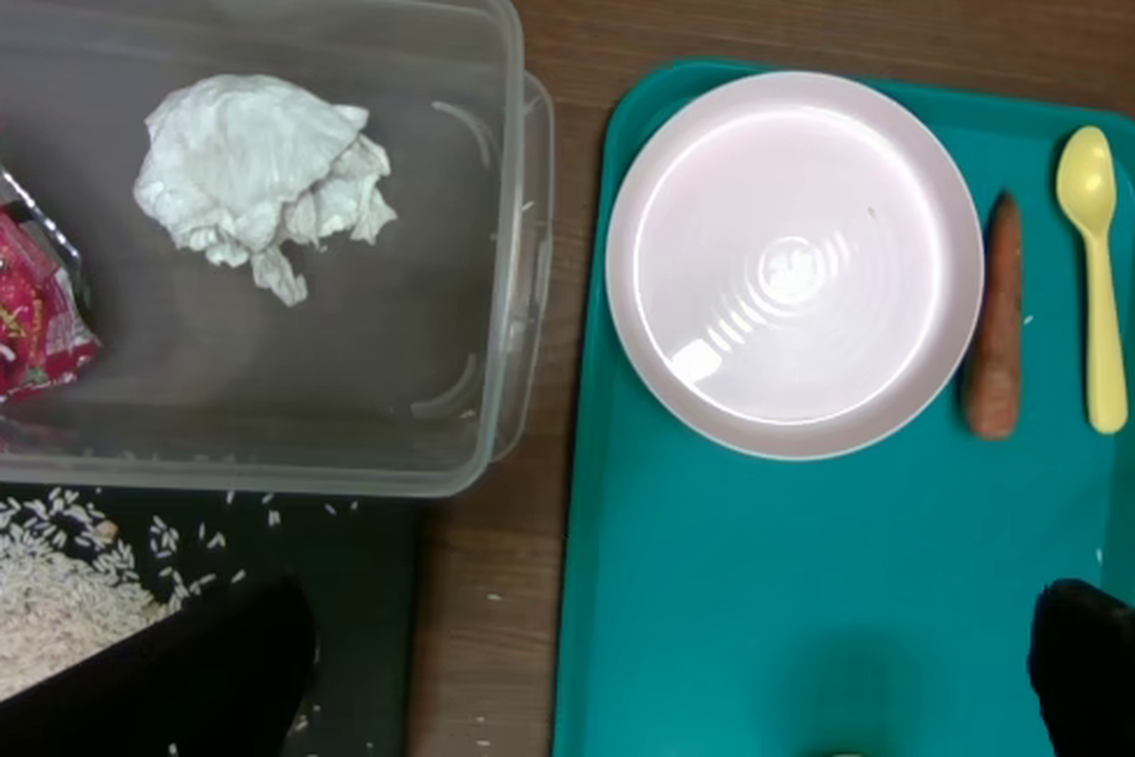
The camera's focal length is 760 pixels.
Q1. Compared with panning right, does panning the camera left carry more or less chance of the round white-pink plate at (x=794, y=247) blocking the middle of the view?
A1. Less

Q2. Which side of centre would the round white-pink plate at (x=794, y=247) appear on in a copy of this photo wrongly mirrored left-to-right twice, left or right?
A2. Right

